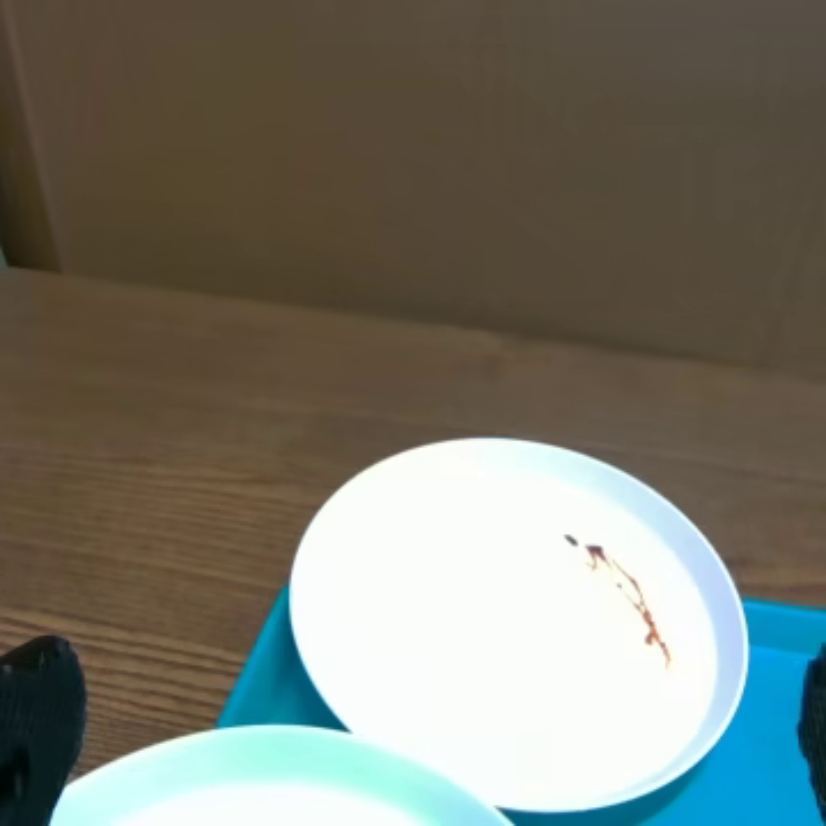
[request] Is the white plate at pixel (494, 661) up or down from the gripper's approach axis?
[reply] down
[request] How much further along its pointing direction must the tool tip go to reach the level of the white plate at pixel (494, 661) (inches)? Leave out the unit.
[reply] 6.3
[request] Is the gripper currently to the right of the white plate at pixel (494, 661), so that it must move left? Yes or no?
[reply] No
